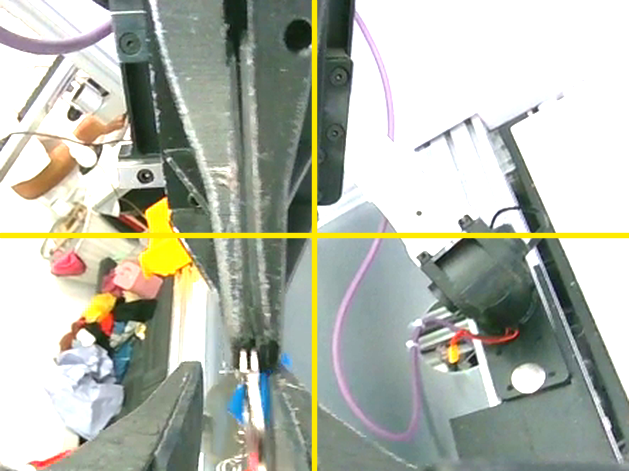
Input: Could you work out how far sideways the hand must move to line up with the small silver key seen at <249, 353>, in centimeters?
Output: 0.4 cm to the right
